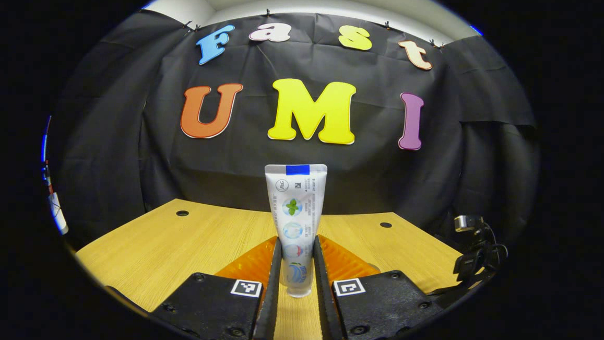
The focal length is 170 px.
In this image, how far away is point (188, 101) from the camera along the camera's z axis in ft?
2.338

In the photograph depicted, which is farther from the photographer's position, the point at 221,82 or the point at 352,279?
the point at 221,82

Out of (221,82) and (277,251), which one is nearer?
(277,251)

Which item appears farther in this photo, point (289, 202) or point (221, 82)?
point (221, 82)

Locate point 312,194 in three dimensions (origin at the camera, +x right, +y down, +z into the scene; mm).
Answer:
(7, 18, 108)

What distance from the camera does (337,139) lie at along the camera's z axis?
2.645ft

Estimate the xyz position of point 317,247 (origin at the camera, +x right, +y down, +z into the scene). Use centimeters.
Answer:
(1.2, 6.5, 11.2)

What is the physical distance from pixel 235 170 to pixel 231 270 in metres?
0.780

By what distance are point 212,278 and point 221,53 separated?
1.209 metres

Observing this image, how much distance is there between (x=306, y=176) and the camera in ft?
0.344

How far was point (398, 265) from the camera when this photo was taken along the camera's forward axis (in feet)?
1.264

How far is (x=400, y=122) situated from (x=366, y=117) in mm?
221

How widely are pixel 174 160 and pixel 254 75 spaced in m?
0.691

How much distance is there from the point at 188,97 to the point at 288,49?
0.662 meters

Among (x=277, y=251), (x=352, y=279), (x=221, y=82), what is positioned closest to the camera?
(x=352, y=279)

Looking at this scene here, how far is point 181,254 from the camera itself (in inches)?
13.96

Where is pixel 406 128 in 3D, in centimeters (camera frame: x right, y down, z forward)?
(60.7, -26.9, 80.5)

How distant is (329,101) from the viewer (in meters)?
0.778

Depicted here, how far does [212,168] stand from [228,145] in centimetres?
16.3

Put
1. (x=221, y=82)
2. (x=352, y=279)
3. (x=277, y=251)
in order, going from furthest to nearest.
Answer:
(x=221, y=82) → (x=277, y=251) → (x=352, y=279)

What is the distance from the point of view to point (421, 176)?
0.864 meters

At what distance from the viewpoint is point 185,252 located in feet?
1.214

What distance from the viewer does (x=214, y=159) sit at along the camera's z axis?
0.772m
